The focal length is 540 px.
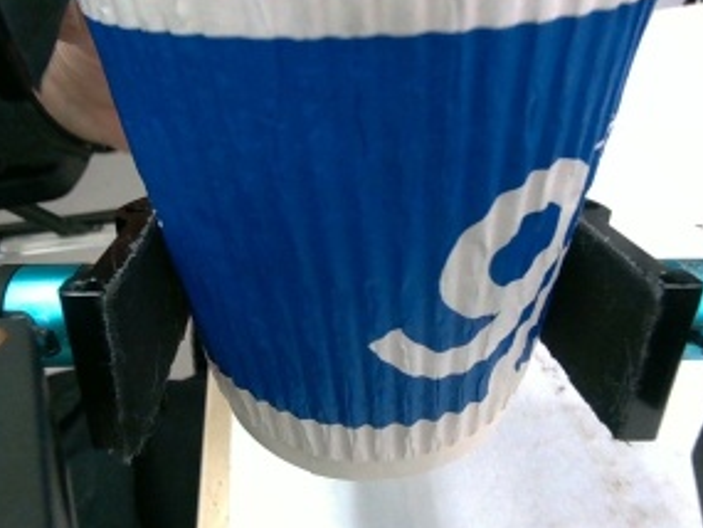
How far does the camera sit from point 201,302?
8.2cm

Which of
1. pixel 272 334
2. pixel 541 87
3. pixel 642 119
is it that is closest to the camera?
pixel 541 87

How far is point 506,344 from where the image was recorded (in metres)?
0.082

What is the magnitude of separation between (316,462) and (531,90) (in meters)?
0.069

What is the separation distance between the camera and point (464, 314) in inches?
2.86

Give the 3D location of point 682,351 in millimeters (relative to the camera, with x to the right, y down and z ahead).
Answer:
(46, 12, 78)

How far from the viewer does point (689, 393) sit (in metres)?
0.226

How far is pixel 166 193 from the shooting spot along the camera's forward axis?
0.068 m

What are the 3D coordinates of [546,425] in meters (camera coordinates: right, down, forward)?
(0.077, 0.064, 0.221)

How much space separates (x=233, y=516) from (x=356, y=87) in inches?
7.58

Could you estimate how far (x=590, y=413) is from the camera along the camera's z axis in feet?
0.732

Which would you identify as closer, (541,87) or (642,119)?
(541,87)

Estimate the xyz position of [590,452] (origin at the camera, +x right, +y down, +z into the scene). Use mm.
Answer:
(90, 71, 210)

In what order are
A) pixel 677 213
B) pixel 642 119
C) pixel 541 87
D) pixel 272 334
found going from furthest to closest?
pixel 642 119, pixel 677 213, pixel 272 334, pixel 541 87

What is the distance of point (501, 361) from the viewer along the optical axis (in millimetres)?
84

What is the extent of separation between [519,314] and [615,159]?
13.02 inches

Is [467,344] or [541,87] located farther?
[467,344]

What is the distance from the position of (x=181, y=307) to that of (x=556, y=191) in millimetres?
64

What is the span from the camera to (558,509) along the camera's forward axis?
7.67 inches

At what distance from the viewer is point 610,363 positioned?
85 millimetres

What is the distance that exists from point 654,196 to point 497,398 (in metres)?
0.290

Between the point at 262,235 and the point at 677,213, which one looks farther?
the point at 677,213

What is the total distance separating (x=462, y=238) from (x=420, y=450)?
0.042 m
